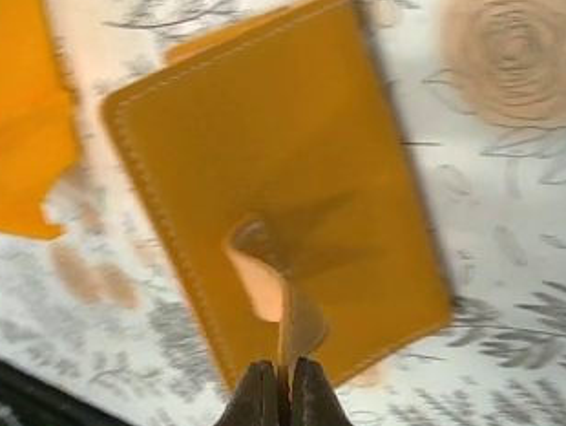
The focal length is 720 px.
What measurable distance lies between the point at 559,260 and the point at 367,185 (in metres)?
0.06

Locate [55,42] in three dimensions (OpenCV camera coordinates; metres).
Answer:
(-0.093, -0.069, 0.301)

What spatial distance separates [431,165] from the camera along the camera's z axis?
20.8cm

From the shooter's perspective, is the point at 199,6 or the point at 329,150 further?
the point at 199,6

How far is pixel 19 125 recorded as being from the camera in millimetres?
289

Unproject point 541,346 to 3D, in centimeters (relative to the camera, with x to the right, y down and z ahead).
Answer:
(7.8, 4.0, 21.2)

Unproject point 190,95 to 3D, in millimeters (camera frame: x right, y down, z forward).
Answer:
(-22, -27, 173)

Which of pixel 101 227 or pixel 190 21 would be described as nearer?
pixel 190 21

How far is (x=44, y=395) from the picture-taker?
530 mm

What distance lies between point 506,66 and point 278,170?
62 millimetres

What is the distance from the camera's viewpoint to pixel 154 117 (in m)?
0.17

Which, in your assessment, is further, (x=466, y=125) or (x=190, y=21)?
(x=190, y=21)

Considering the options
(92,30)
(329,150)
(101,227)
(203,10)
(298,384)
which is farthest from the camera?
(101,227)

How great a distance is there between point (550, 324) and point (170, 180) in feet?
0.39

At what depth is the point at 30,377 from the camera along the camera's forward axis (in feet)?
1.76

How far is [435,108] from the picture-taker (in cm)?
19.9

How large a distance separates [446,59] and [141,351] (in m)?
0.26

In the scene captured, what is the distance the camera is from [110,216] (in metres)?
0.34

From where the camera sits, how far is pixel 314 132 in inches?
7.48

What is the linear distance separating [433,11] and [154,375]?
0.27 meters

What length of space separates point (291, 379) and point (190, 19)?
15.1 cm

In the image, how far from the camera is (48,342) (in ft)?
1.55

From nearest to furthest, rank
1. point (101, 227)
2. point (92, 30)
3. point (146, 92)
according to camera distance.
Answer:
point (146, 92) → point (92, 30) → point (101, 227)
